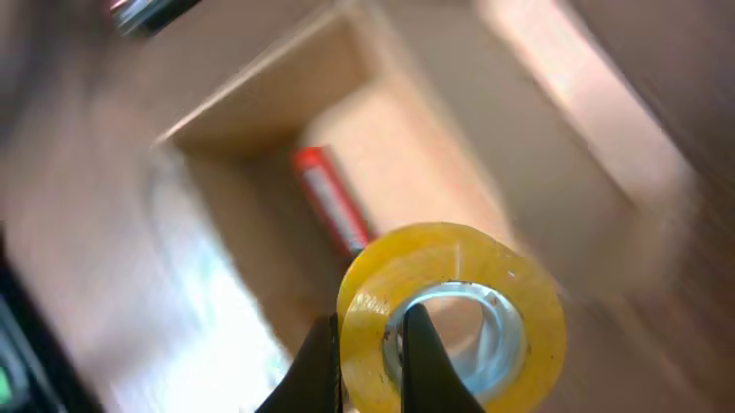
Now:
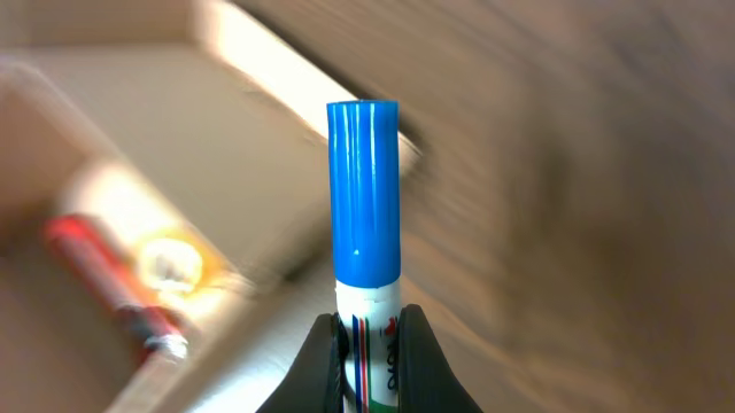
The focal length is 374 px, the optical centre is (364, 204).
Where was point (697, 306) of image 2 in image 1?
out of view
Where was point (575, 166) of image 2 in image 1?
out of view
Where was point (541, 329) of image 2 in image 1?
out of view
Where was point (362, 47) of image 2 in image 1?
[645, 51]
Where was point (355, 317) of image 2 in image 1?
moved
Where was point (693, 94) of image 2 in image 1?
out of view
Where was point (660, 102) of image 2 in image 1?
out of view
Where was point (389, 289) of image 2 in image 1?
moved
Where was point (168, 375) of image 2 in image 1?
hidden
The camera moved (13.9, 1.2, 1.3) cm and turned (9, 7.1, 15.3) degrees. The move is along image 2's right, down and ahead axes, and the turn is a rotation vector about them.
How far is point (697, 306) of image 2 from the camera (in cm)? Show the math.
Same point in image 1: out of view, so can't triangulate
Estimated depth ≈ 24.2 cm
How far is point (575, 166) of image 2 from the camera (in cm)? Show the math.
Same point in image 1: out of view, so can't triangulate
Estimated depth ≈ 26.4 cm
